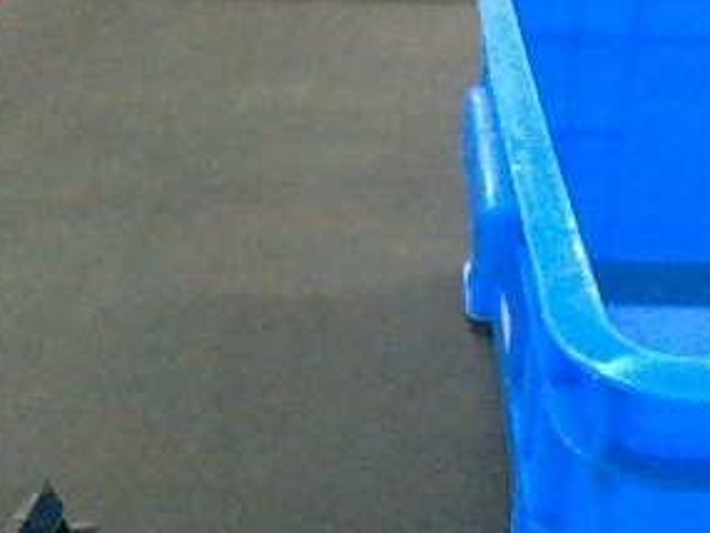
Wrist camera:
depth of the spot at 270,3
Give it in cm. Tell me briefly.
105.3 centimetres from the camera.
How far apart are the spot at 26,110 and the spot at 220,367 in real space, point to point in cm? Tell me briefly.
I get 39.4 centimetres.
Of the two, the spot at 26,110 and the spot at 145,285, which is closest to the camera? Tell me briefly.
The spot at 145,285.
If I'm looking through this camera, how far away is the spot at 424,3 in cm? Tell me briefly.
It's about 105.7 centimetres away.
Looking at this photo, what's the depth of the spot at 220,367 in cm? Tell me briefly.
Estimated at 48.9 centimetres.
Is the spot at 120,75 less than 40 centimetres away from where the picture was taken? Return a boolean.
false
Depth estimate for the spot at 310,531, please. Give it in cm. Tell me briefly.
Somewhere near 39.1 centimetres.
